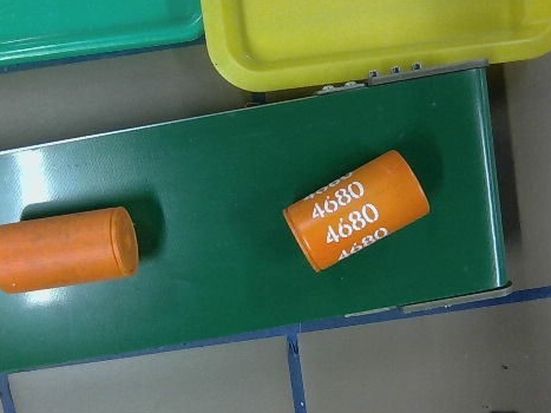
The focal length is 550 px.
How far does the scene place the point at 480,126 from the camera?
367 millimetres

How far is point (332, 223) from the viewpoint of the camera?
343 mm

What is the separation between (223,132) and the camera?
1.197 ft

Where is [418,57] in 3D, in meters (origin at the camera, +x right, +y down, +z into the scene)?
(0.103, -0.107, 0.400)

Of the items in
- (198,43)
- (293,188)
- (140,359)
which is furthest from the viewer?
(140,359)

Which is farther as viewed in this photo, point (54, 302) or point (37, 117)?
point (37, 117)

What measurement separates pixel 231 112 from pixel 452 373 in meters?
0.291

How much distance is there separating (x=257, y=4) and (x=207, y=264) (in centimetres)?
19.9

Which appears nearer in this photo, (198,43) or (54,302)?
(54,302)

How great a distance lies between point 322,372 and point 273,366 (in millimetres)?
43

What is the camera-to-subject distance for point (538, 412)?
47.2 cm

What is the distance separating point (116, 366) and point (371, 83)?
12.10 inches

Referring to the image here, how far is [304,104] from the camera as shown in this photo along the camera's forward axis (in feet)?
1.192

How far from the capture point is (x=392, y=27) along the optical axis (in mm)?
423

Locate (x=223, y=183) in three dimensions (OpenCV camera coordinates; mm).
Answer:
(-35, -15, 369)

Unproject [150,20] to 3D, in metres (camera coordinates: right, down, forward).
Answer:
(-0.094, -0.139, 0.419)

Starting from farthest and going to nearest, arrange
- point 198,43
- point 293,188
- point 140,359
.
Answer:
point 140,359 → point 198,43 → point 293,188

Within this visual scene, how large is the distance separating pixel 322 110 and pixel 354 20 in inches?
3.98

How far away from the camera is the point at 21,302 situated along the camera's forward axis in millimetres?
379

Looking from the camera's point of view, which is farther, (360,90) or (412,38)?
(412,38)

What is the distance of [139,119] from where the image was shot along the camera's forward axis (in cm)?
43.1

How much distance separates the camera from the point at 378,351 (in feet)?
1.512

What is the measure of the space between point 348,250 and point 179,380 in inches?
8.13
